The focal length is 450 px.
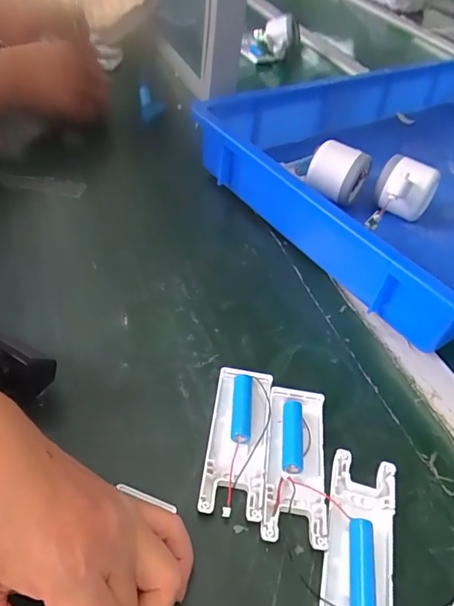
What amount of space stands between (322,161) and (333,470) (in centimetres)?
32.5

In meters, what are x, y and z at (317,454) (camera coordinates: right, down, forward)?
(0.062, 0.104, 0.312)

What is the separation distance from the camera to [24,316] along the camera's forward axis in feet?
1.245

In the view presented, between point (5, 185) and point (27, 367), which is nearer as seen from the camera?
point (27, 367)

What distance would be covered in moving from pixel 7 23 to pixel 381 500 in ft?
2.915

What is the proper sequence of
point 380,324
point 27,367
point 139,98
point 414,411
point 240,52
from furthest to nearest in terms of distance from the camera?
1. point 240,52
2. point 139,98
3. point 380,324
4. point 414,411
5. point 27,367

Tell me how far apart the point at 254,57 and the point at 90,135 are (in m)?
0.457

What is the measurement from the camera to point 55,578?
188 millimetres

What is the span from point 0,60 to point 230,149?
40.2 centimetres

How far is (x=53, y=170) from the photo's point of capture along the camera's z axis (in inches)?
20.81

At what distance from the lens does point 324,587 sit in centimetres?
25.7

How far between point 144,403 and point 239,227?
0.723 ft

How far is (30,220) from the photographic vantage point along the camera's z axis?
18.47 inches

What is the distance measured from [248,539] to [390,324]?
0.719 feet

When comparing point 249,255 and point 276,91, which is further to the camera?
point 276,91

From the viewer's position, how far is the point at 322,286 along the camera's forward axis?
1.404ft

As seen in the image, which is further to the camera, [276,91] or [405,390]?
[276,91]

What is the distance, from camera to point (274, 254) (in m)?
0.445

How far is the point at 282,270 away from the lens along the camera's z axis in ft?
1.420

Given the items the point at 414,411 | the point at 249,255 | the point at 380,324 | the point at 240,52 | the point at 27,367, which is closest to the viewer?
the point at 27,367

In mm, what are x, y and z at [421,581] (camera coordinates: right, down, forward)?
(113, 162, 264)

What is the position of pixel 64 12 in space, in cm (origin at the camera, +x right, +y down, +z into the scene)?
(-23.6, -42.3, 66.2)

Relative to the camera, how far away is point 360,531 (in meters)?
0.269
